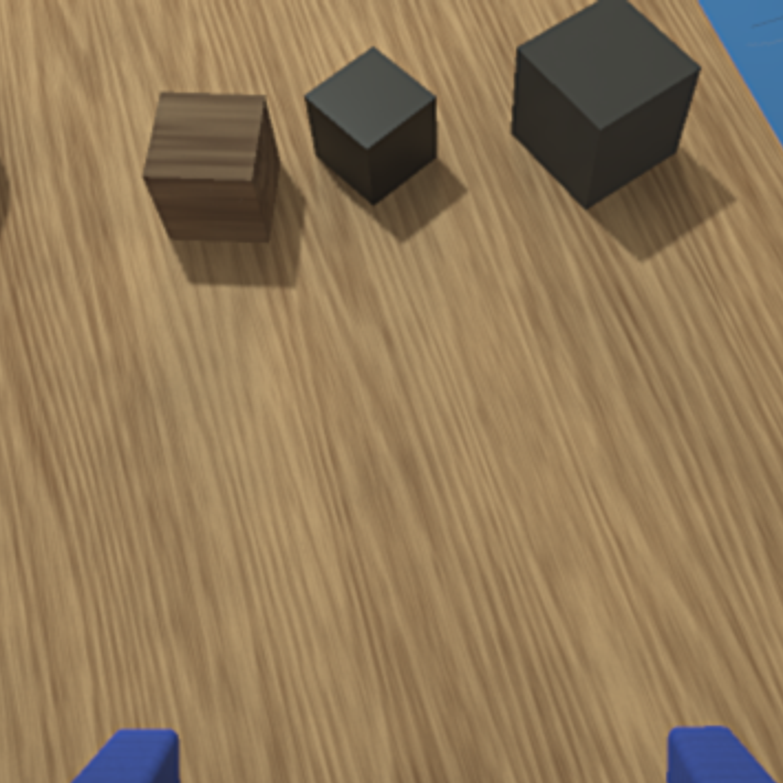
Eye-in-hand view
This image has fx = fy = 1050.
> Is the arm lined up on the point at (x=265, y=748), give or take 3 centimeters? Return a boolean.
False
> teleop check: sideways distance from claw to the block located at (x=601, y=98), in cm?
5 centimeters to the right
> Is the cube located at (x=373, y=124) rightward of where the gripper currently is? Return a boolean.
False
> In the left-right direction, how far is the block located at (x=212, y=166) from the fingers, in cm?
6 centimeters to the left
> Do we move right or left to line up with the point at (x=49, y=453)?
Left
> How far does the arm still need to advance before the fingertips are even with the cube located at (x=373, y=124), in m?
Roughly 0.16 meters
